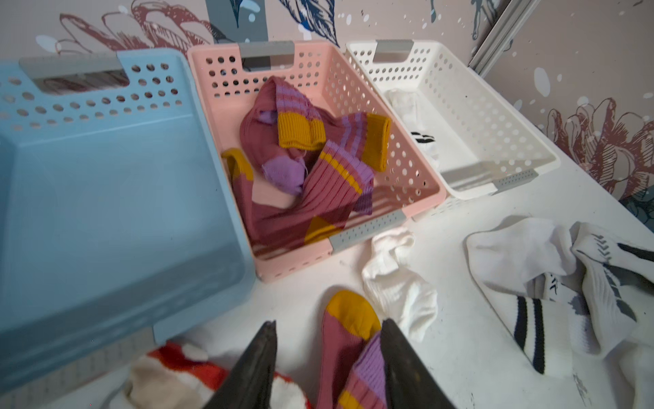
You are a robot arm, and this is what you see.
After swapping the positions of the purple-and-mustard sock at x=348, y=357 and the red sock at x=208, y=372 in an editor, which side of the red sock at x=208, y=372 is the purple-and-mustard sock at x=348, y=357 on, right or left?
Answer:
Left
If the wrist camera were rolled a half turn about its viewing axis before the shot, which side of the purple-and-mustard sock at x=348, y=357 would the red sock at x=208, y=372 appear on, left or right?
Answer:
Right
